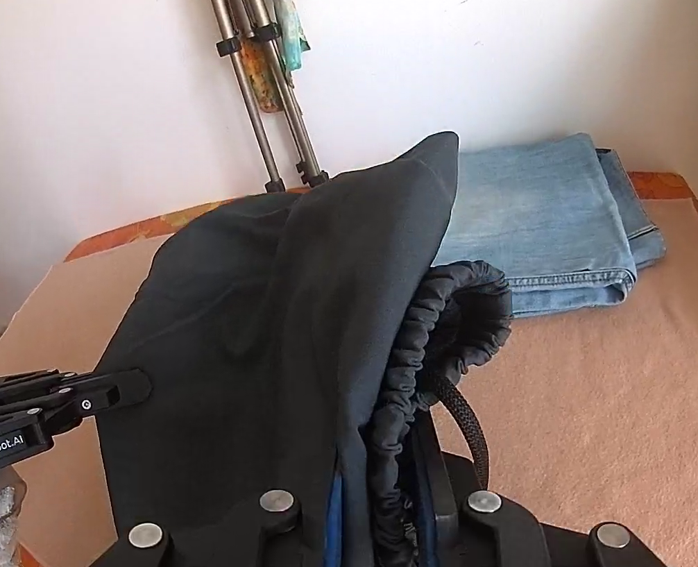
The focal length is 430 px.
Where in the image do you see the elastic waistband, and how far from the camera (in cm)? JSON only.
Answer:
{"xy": [402, 382], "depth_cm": 10.2}

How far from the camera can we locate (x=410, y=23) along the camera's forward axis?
0.445 m

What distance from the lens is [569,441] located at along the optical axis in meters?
0.258

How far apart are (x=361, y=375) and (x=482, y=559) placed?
0.052 m

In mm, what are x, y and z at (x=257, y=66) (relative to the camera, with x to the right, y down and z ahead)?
(-124, -286, 504)

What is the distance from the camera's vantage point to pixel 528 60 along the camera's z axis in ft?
1.431

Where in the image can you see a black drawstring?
[464,417]

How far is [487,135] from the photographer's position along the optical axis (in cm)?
52.0

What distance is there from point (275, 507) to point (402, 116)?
0.540 m

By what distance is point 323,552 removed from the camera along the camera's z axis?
0.065 metres

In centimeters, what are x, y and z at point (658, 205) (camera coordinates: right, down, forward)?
(37.2, -10.0, 41.2)

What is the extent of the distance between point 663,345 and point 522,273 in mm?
143

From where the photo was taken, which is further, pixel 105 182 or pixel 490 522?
pixel 105 182

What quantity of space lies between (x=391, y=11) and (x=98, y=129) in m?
0.552

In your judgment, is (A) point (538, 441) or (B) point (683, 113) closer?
(A) point (538, 441)

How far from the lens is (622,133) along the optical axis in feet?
1.492

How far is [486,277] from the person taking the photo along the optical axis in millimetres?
118

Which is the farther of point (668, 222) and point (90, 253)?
point (90, 253)

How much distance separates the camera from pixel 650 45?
0.362 meters
